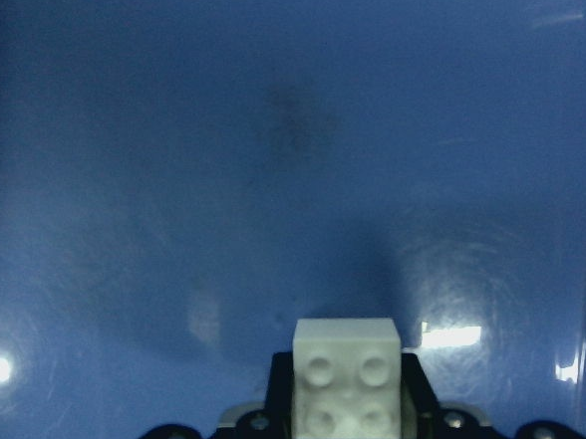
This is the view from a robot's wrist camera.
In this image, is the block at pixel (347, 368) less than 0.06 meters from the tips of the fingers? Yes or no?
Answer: Yes.
